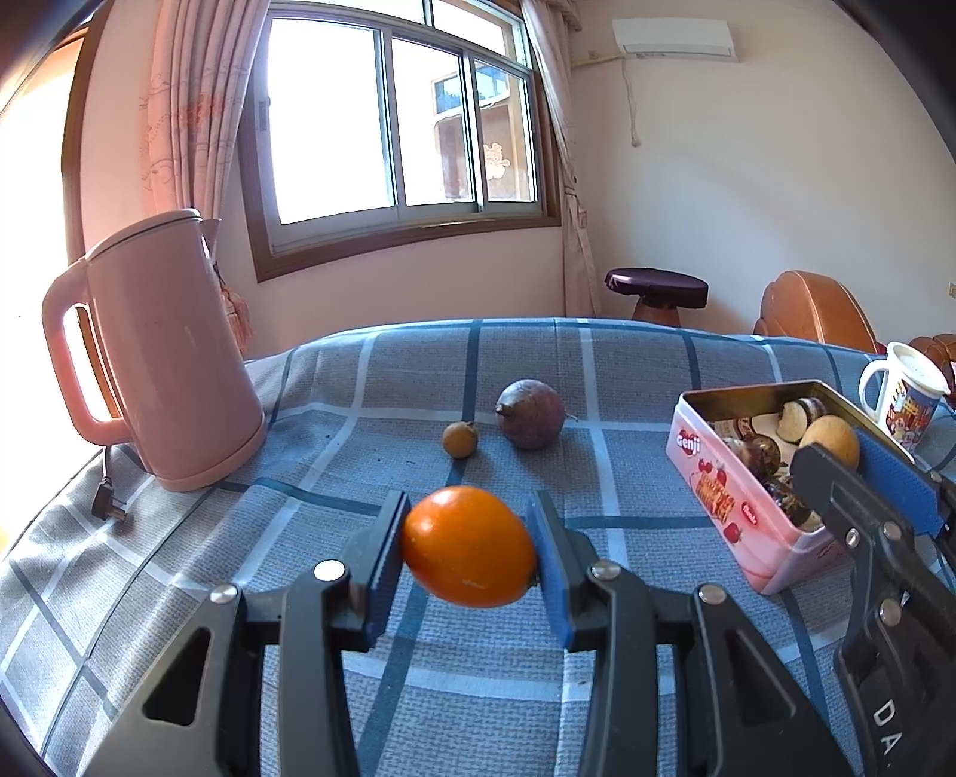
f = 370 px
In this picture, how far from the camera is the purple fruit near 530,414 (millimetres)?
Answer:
248 mm
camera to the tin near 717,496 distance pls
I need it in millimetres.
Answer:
182 mm
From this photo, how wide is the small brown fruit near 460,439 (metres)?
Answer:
0.027 m
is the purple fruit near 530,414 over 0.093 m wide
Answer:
no
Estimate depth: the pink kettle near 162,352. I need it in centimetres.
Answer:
21.0 cm
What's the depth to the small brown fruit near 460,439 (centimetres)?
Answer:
26.3 cm
